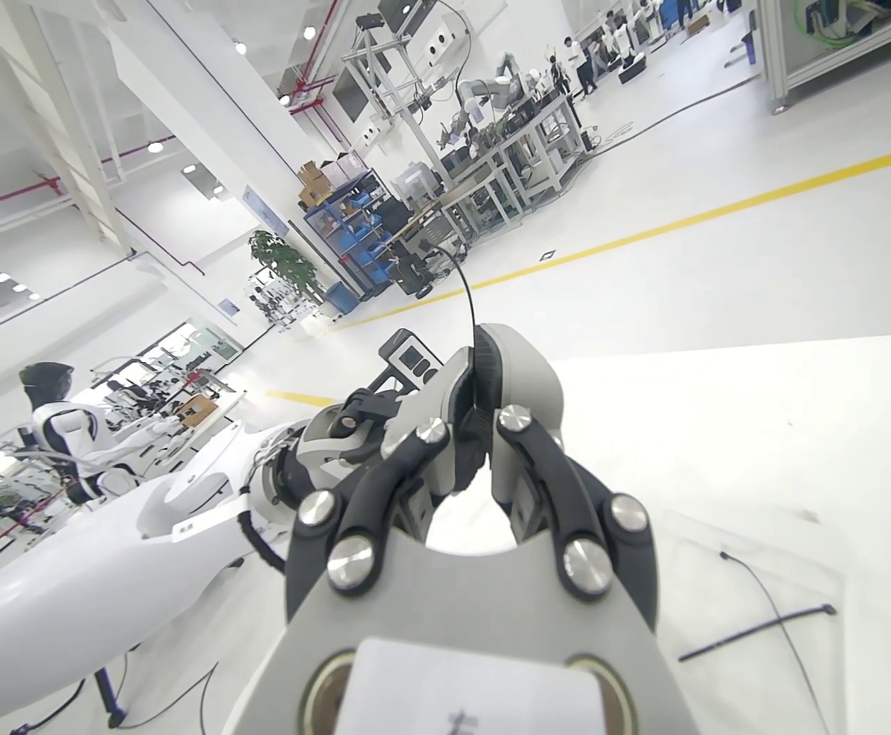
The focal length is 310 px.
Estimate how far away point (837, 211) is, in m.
1.268
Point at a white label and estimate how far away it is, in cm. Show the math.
Pixel: (404, 688)
Opposite edges: (347, 686), (598, 686)
Size in pixels = 598 − 347 = 251 px
Physical size ≈ 3.7 cm
Depth = focal length × physical size / size in pixels = 310 × 3.7 / 251 = 4.6 cm
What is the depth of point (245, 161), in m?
3.993
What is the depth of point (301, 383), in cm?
383.8
